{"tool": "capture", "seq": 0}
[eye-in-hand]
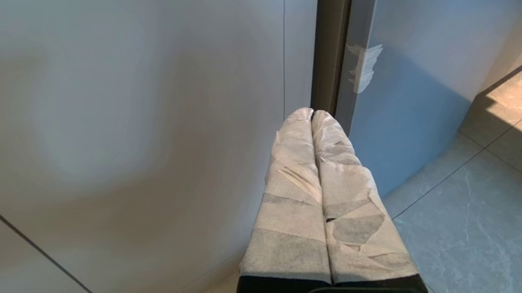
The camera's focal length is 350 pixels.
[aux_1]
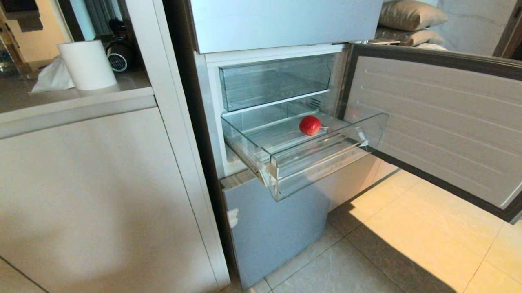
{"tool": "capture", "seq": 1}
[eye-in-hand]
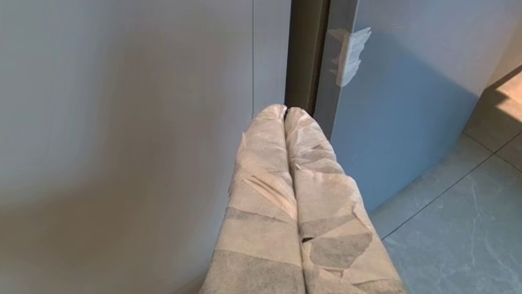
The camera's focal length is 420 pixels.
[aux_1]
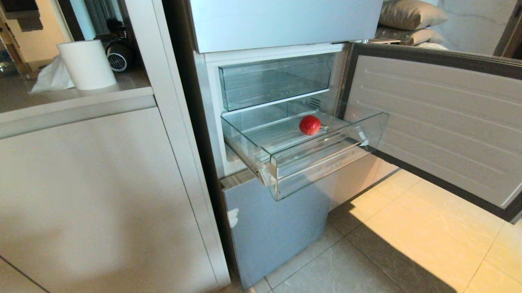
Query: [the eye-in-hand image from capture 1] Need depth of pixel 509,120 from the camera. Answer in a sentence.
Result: Along the camera's viewing axis, pixel 509,120 is 1.422 metres out.
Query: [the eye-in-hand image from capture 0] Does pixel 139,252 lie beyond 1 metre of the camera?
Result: No
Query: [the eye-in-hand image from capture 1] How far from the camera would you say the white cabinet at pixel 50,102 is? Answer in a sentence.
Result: The estimated depth of the white cabinet at pixel 50,102 from the camera is 0.440 metres.
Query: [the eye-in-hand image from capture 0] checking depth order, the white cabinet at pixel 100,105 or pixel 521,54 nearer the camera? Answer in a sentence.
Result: Of the white cabinet at pixel 100,105 and pixel 521,54, the shallower in depth is the white cabinet at pixel 100,105.
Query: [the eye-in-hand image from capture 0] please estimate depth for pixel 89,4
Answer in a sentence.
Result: Pixel 89,4 is at a depth of 0.365 metres.
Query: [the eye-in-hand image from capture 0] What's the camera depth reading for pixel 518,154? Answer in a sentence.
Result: Pixel 518,154 sits 1.229 metres from the camera.
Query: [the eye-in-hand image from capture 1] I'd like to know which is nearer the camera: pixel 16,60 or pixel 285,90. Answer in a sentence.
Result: Of pixel 16,60 and pixel 285,90, nearest the camera position is pixel 16,60.
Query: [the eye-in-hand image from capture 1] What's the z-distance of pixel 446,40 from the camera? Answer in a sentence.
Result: Pixel 446,40 lies at roughly 0.758 metres from the camera.
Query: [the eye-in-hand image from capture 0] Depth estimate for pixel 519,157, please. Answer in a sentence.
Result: Looking through the camera, pixel 519,157 is about 1.221 metres away.
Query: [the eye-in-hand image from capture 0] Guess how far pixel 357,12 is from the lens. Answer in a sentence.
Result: The estimated depth of pixel 357,12 from the camera is 0.529 metres.
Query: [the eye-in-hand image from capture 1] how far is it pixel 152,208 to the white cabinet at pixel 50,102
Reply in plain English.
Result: Straight-line distance, pixel 152,208 to the white cabinet at pixel 50,102: 0.275 metres.
